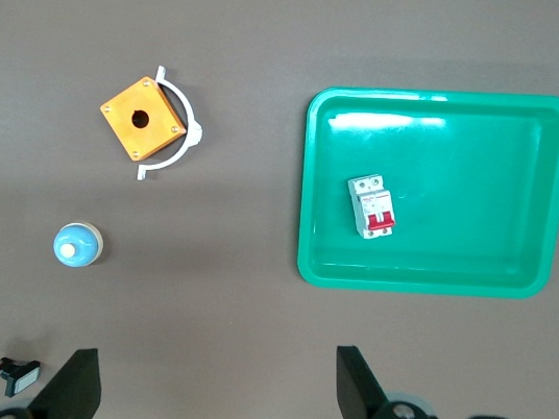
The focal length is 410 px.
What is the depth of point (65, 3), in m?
0.53
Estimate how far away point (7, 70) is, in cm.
54.8
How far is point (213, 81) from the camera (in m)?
0.54
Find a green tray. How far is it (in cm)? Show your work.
Pixel: (471, 165)
Endpoints: (430, 293), (442, 92)
Apparent size = √((442 − 430)² + (293 − 92)²) = 201 px
Actual size ≈ 26.4 cm
Depth = focal length × actual size ÷ apparent size = 410 × 26.4 ÷ 201 = 53.9 cm
